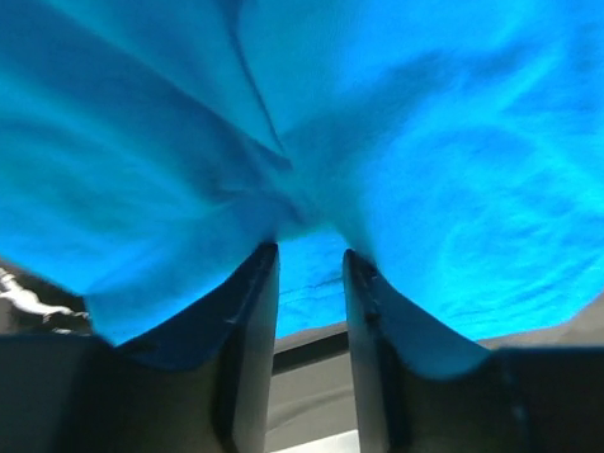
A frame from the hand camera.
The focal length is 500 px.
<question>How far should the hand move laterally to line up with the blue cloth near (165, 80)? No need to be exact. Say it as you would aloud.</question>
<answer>left: thirty-one millimetres</answer>
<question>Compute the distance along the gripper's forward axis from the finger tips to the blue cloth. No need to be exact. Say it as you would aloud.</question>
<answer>six millimetres</answer>
